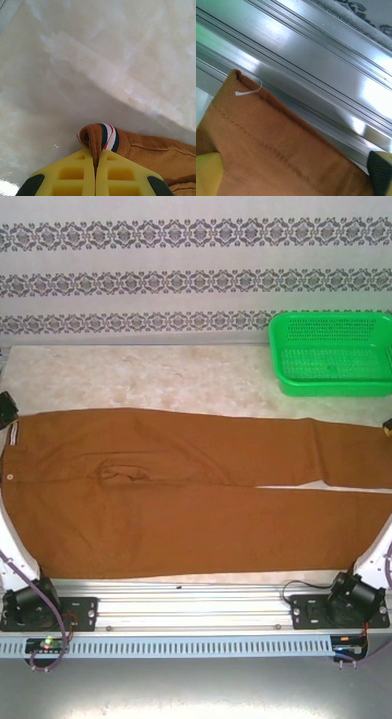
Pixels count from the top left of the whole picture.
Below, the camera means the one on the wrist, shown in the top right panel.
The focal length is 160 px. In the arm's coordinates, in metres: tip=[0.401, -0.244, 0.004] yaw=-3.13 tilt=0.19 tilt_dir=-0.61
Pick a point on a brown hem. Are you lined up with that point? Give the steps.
Brown hem: at (274, 139)
Going straight down, the gripper lands at: (295, 160)
Error right in the picture ≈ -0.011 m
Error up in the picture ≈ 0.017 m
Picture right, in the arm's axes = (cos(yaw), sin(yaw)) = (cos(-3.13), sin(-3.13)) = (-1.000, -0.012)
Picture up, in the arm's axes = (-sin(yaw), cos(yaw)) = (0.012, -1.000)
Move = error right * picture right + error up * picture up = -0.011 * (-1.000, -0.012) + 0.017 * (0.012, -1.000) = (0.011, -0.017) m
New position = tip + move = (0.401, -0.244) + (0.011, -0.017) = (0.412, -0.261) m
Distance to move = sqrt(0.011^2 + (-0.017)^2) = 0.02025 m
Lined up (within 0.02 m)? 0.02025 >= 0.02, so no
